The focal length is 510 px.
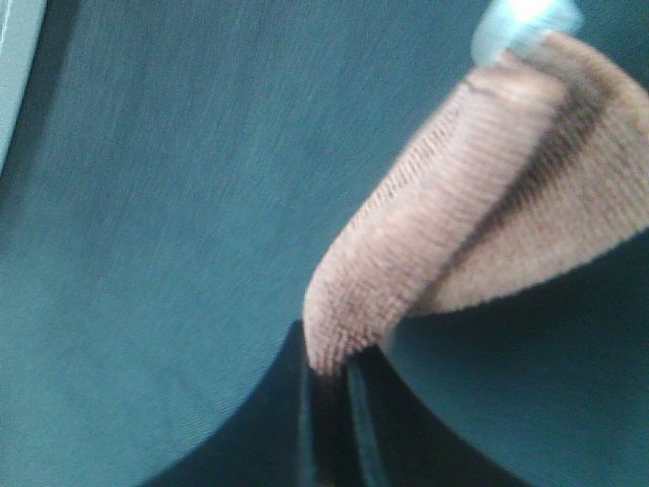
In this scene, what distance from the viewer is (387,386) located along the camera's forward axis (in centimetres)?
8.6

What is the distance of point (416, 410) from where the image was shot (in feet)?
0.262

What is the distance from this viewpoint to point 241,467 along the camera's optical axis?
6.3cm

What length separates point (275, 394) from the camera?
0.083 m

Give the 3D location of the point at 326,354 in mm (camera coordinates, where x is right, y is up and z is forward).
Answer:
(0, -25, 97)

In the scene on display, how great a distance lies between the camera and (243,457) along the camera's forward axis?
2.60 inches

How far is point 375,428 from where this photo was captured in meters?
0.074

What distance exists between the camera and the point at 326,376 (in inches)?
3.85

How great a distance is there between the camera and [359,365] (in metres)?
0.094

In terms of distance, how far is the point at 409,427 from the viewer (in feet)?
0.244

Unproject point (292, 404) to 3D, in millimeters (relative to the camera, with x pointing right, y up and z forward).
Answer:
(-5, -28, 80)

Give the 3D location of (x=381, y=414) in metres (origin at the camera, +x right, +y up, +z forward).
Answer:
(0.009, -0.029, 0.078)
